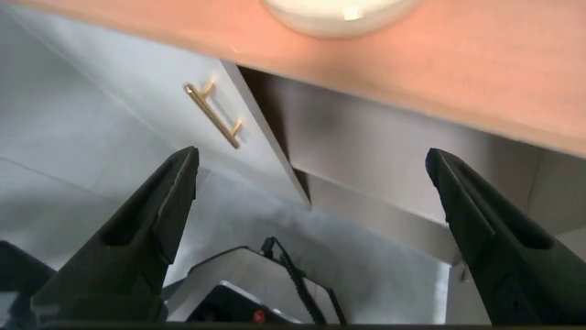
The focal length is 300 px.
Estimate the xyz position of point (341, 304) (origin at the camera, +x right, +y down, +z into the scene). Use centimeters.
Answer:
(13.6, 39.7, 83.9)

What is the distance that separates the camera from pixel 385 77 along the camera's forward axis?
193 millimetres

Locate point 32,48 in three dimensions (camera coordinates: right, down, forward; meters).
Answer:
(-0.415, -0.185, 0.469)

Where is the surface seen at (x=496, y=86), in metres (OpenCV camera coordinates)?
(0.121, -0.046, 0.175)

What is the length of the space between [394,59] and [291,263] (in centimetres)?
72.1

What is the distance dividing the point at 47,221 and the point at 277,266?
0.543 m

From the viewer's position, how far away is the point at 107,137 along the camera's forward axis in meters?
0.634

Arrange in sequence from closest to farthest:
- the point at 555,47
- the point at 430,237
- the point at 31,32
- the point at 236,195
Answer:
the point at 555,47 < the point at 31,32 < the point at 430,237 < the point at 236,195

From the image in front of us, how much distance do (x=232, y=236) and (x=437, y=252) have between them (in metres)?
0.615

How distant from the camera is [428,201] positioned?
49.8cm

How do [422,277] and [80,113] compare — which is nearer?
[80,113]

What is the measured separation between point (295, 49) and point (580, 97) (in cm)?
17.3

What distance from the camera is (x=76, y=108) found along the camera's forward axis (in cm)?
56.1

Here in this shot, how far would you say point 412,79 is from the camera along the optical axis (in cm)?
18.9

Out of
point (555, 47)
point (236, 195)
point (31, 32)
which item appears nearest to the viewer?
point (555, 47)

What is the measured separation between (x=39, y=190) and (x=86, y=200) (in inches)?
4.11

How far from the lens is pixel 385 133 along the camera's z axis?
0.563 m

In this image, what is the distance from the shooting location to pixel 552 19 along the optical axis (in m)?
0.190

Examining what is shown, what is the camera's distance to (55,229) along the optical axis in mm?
629

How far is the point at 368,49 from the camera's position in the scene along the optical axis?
20.6 cm

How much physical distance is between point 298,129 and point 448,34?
0.412 meters

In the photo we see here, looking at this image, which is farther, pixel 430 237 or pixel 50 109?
pixel 430 237
